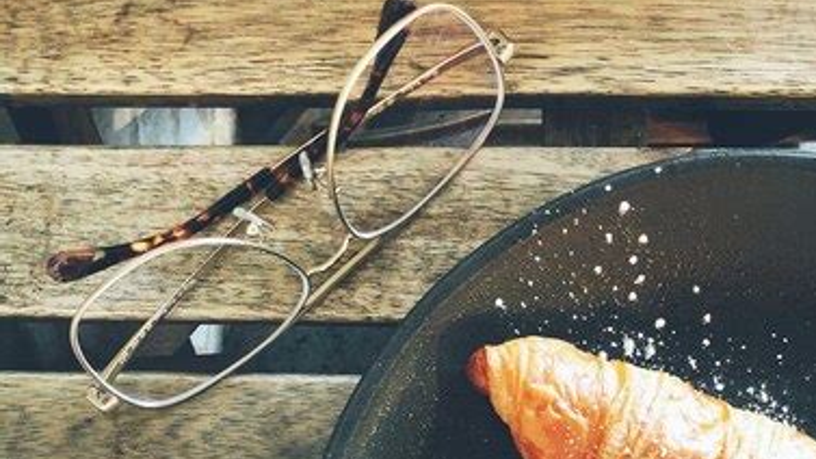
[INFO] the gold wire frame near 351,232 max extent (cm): 13
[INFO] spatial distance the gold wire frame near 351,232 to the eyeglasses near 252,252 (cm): 3
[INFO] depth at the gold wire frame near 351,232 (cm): 52
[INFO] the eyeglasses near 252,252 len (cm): 13
